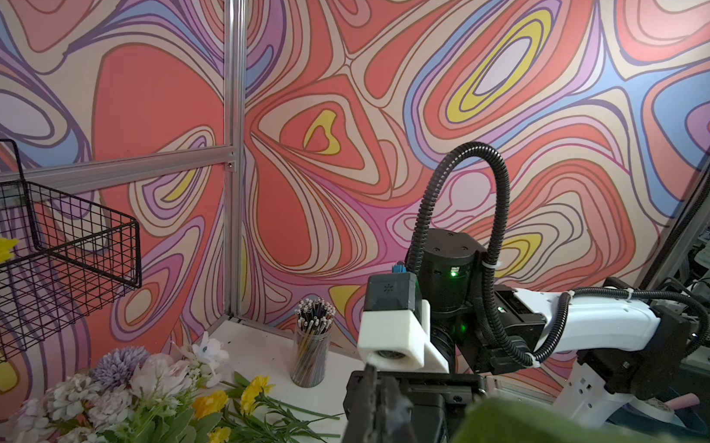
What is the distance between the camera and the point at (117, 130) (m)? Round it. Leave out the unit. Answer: 0.50
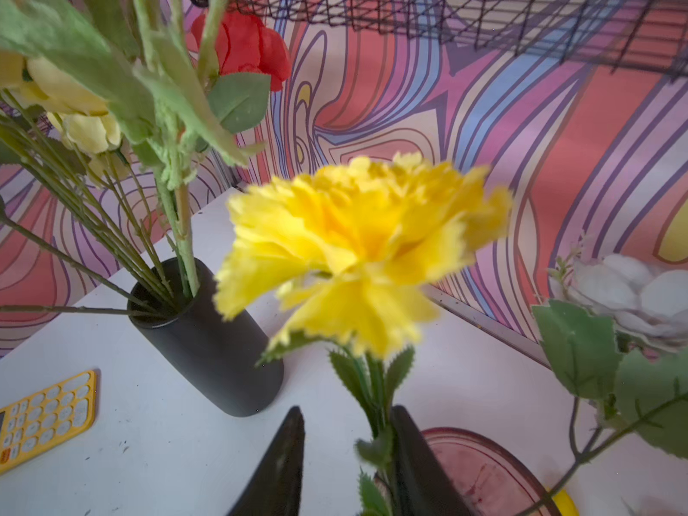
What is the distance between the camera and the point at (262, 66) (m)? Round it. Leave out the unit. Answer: 0.23
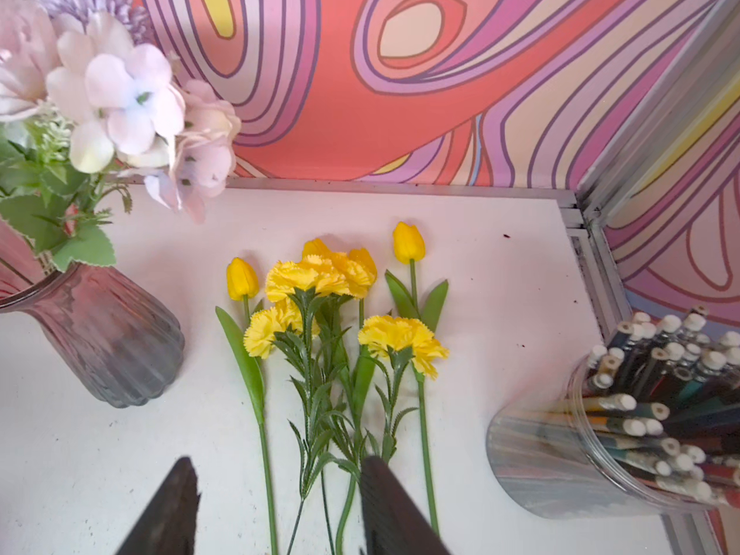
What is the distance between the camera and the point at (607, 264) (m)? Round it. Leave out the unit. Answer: 0.54
